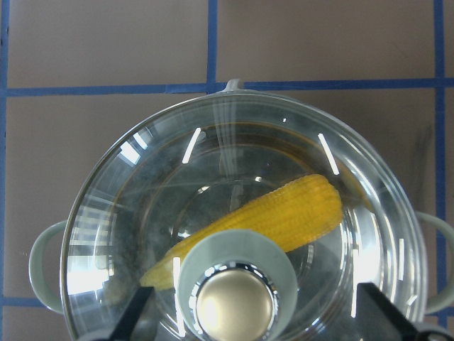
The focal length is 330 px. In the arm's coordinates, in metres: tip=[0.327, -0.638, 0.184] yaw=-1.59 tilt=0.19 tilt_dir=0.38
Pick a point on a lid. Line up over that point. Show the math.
Lid: at (140, 205)
Spot straight below the gripper: (253, 291)
Error right in the picture ≈ -0.093 m
Error up in the picture ≈ 0.040 m
Picture right, in the arm's axes = (cos(yaw), sin(yaw)) = (cos(-1.59), sin(-1.59)) = (-0.019, -1.000)
Picture up, in the arm's axes = (-sin(yaw), cos(yaw)) = (1.000, -0.019)
Move = error right × picture right + error up × picture up = -0.093 × (-0.019, -1.000) + 0.040 × (1.000, -0.019) = (0.042, 0.092) m
New position = tip + move = (0.327, -0.638) + (0.042, 0.092) = (0.369, -0.546) m
Distance to move = √(0.042² + 0.092²) = 0.101 m
Lined up before moving (within 0.02 m)? 0.101 ≥ 0.02, so no
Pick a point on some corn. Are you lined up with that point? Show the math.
Corn: at (301, 211)
Spot straight below the gripper: (253, 291)
Error right in the picture ≈ 0.037 m
Error up in the picture ≈ 0.035 m
Picture right, in the arm's axes = (cos(yaw), sin(yaw)) = (cos(-1.59), sin(-1.59)) = (-0.019, -1.000)
Picture up, in the arm's axes = (-sin(yaw), cos(yaw)) = (1.000, -0.019)
Move = error right × picture right + error up × picture up = 0.037 × (-0.019, -1.000) + 0.035 × (1.000, -0.019) = (0.034, -0.038) m
New position = tip + move = (0.327, -0.638) + (0.034, -0.038) = (0.361, -0.676) m
Distance to move = √(0.034² + (-0.038)²) = 0.051 m
Lined up (within 0.02 m)? 0.051 ≥ 0.02, so no
